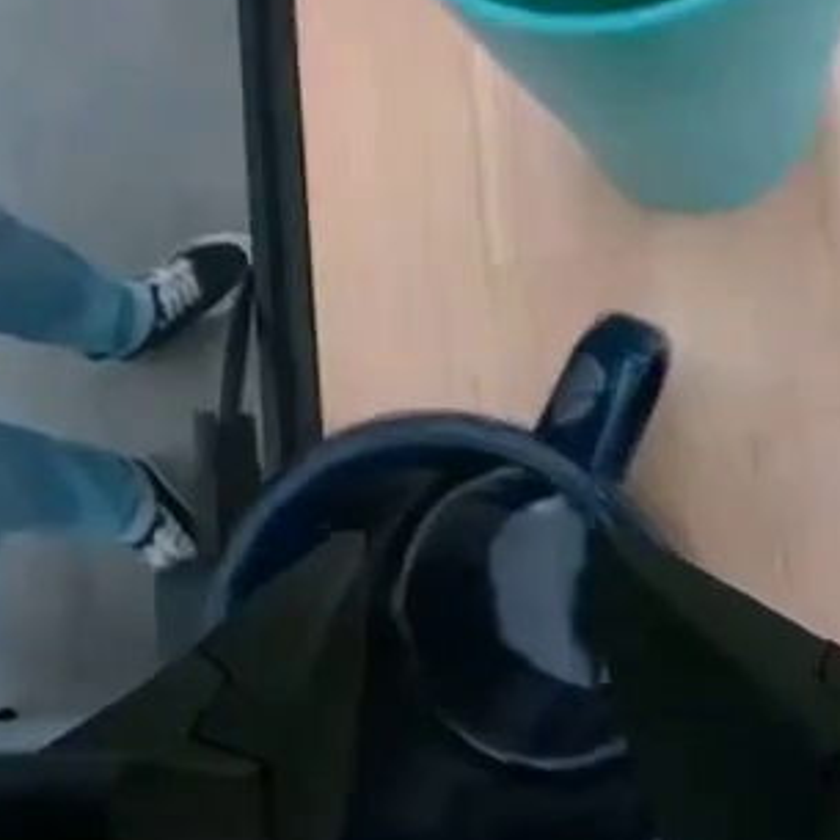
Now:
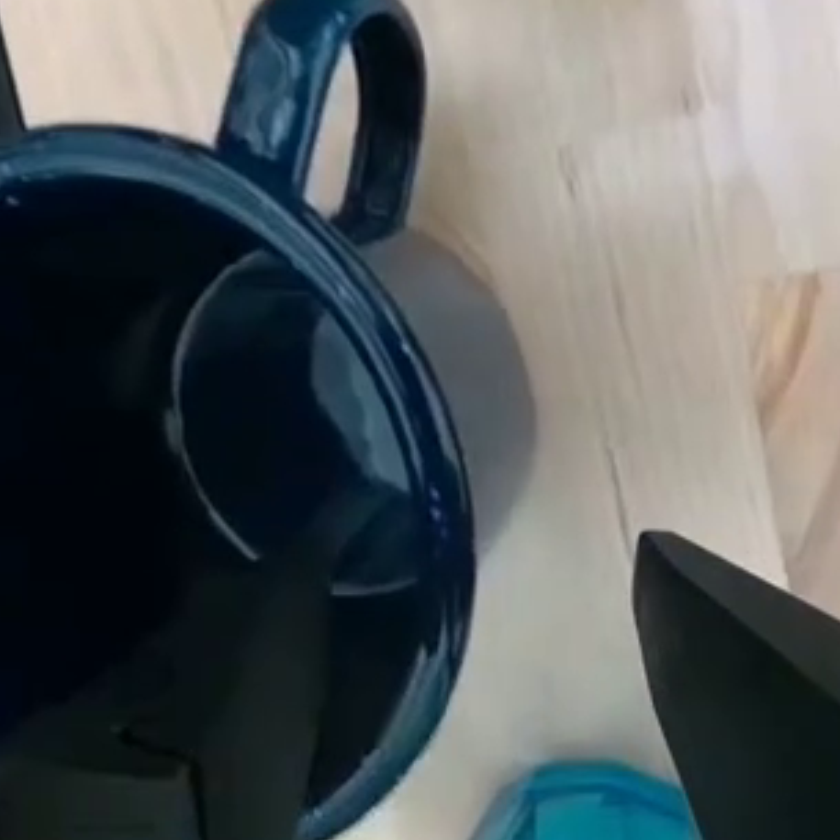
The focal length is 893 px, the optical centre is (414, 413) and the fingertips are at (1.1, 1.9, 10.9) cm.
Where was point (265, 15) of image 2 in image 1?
[587, 345]
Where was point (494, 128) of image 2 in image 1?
[700, 414]
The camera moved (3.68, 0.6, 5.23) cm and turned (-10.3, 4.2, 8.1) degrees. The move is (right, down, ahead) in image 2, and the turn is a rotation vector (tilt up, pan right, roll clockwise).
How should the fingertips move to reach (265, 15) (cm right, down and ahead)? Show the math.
Same point in image 1: (587, 345)
Lens distortion: small
Corrected for the turn = (587, 345) rotated by (10.3, -4.2, -8.1) degrees = (501, 162)
Parallax in x = 501 - 265 = 236 px
Pixels from centre = 501 - 414 = 87 px
Depth = (focal length * move right - pixels from centre * move ahead) / parallax = (893 * 3.68 - 87 * 5.23) / 236 = (3286.24 - 455.01) / 236 = 2831.23 / 236 = 12.0 cm
Right of the camera = (x - centre x) * depth / focal length = (265 - 414) * 12.0 / 893 = -2.0 cm
Down from the camera = (y - centre y) * depth / focal length = (15 - 413) * 12.0 / 893 = -5.3 cm
Offset = (right, down, depth) - fingertips = (-2.0, -5.3, 12.0) - (1.1, 1.9, 10.9) = (-3.1, -7.2, 1.1) cm
Between the fingers? no
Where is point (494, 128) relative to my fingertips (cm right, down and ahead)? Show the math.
Same point in image 1: (700, 414)
Lens distortion: small
Corrected for the turn = (700, 414) rotated by (10.3, -4.2, -8.1) degrees = (620, 218)
Parallax in x = 620 - 494 = 126 px
Pixels from centre = 620 - 414 = 206 px
Depth = (focal length * move right - pixels from centre * move ahead) / parallax = (893 * 3.68 - 206 * 5.23) / 126 = (3286.24 - 1077.38) / 126 = 2208.86 / 126 = 17.5 cm
Right of the camera = (x - centre x) * depth / focal length = (494 - 414) * 17.5 / 893 = 1.6 cm
Down from the camera = (y - centre y) * depth / focal length = (128 - 413) * 17.5 / 893 = -5.6 cm
Offset = (right, down, depth) - fingertips = (1.6, -5.6, 17.5) - (1.1, 1.9, 10.9) = (0.5, -7.5, 6.6) cm
Between the fingers? no
